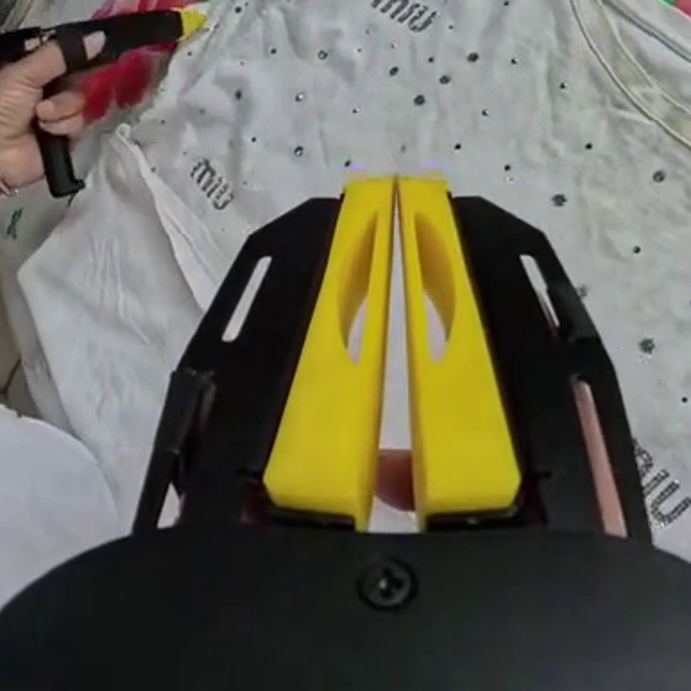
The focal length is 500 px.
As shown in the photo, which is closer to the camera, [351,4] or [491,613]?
[491,613]

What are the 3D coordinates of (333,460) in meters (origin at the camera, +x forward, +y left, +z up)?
(0.070, 0.002, -0.016)

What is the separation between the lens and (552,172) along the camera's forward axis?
226mm

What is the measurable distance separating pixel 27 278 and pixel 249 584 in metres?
0.48

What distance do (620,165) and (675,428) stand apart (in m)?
0.13

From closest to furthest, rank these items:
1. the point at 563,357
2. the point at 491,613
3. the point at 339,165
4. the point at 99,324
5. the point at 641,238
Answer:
1. the point at 491,613
2. the point at 563,357
3. the point at 641,238
4. the point at 339,165
5. the point at 99,324

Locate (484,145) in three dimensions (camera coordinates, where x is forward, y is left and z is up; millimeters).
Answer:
(242, -74, 101)

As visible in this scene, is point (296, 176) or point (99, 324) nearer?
point (296, 176)

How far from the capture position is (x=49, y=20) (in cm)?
51.2

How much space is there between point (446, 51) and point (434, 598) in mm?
283

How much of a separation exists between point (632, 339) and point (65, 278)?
0.42m

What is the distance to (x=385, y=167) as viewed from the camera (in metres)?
0.27

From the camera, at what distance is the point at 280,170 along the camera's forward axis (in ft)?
0.99

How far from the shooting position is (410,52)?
26.3 cm

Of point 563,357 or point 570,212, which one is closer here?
point 563,357

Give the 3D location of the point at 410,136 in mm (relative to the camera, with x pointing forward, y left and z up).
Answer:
(262, -37, 114)

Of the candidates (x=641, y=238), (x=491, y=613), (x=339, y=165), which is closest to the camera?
(x=491, y=613)

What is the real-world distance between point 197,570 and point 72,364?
15.30 inches

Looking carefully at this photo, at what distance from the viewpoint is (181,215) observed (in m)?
0.34

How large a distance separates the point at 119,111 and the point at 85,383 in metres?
0.24

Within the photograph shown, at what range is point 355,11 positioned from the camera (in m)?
0.28

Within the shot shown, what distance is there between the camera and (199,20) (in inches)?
12.84

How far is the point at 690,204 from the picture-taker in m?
0.20
